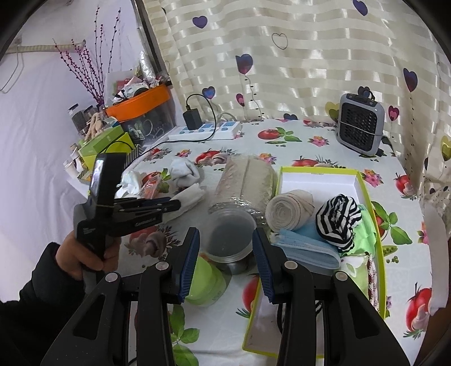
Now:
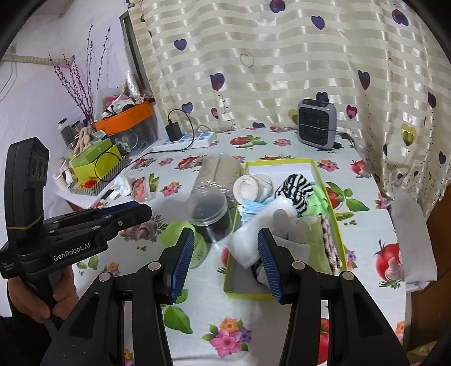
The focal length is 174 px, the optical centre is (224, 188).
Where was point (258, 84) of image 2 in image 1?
[292, 69]
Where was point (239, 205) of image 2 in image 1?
[271, 232]
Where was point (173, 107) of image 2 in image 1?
[192, 91]
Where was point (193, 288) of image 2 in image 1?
[205, 329]
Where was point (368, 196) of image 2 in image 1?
[412, 225]
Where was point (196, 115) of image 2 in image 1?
[219, 101]
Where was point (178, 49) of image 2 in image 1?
[198, 27]
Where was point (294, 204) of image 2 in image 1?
[343, 242]
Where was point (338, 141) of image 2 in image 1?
[381, 147]
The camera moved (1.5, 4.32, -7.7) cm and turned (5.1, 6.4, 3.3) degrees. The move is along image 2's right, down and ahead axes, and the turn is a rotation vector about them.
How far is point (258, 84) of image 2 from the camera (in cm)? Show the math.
In image 1: (292, 69)
Lens distortion: too large to triangulate
Estimated depth ≈ 49.6 cm
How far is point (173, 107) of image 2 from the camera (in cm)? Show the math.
In image 1: (192, 91)
Lens distortion: too large to triangulate
Estimated depth ≈ 65.6 cm
